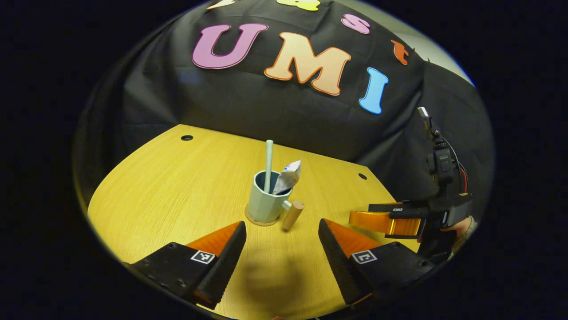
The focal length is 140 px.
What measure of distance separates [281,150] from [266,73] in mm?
390

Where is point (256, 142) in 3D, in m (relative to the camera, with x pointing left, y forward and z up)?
(0.126, 0.635, 0.115)

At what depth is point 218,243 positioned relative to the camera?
8.9 cm

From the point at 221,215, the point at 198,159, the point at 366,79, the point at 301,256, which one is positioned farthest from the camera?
the point at 366,79

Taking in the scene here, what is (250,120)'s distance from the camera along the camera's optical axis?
0.585 m

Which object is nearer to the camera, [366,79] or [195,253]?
[195,253]

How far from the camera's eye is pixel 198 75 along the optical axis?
0.403 m

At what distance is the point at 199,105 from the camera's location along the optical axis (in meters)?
0.501

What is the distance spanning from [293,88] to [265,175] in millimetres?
451

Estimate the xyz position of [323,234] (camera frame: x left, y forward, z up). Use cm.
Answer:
(-4.1, 12.8, -8.3)

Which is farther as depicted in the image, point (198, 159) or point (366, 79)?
point (366, 79)

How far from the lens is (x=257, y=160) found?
1.672 feet

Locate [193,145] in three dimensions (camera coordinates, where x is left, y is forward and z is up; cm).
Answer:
(34.6, 46.1, 8.3)

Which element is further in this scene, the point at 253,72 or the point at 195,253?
the point at 253,72

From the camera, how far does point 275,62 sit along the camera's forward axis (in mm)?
430

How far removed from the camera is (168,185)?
275 millimetres

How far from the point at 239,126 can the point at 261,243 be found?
53.8 cm

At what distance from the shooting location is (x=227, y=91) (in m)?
0.486

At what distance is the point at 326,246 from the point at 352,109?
2.217 feet

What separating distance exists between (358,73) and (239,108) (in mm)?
583

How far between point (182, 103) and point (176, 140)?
0.217 m

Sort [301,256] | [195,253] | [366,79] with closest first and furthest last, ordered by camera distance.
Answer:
[195,253]
[301,256]
[366,79]

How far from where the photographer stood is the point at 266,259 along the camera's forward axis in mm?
216
